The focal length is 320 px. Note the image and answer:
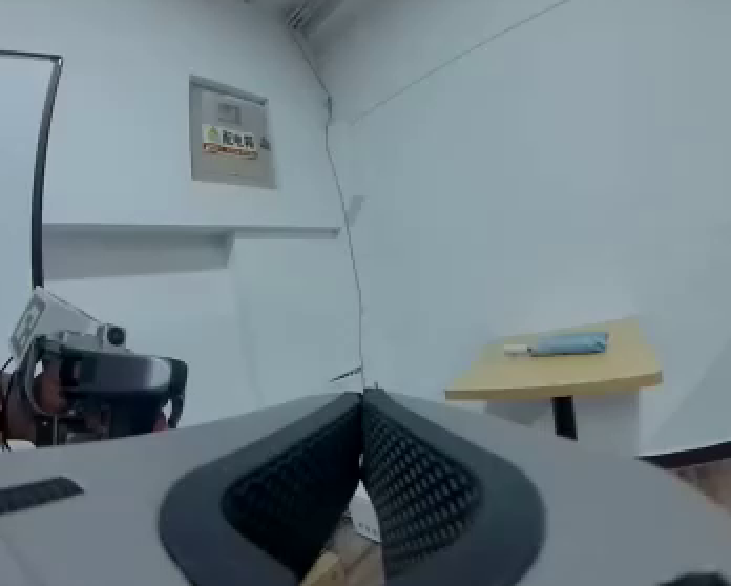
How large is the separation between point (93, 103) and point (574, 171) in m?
1.882

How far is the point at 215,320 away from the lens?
1274mm

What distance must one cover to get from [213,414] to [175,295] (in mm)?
501

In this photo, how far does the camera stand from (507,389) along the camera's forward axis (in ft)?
2.675

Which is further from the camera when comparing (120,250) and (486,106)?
(486,106)

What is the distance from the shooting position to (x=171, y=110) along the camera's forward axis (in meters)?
1.067

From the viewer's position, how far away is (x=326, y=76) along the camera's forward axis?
1.766 meters

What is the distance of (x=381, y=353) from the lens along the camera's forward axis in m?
1.848

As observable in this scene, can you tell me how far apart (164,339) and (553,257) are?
5.161ft

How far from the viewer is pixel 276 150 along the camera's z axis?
4.851ft

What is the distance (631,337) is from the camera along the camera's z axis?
2.759ft

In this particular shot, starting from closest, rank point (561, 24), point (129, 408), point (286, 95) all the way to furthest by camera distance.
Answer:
point (129, 408), point (561, 24), point (286, 95)

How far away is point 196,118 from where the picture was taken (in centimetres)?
118.4

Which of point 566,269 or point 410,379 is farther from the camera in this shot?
point 410,379

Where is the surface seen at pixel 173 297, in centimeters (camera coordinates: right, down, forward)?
(-75.5, 3.5, 115.7)

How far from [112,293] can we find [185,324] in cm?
30.4

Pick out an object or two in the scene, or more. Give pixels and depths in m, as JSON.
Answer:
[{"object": "umbrella", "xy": [559, 345], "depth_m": 0.914}]

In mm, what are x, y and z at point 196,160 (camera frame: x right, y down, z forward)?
(-723, -539, 1178)
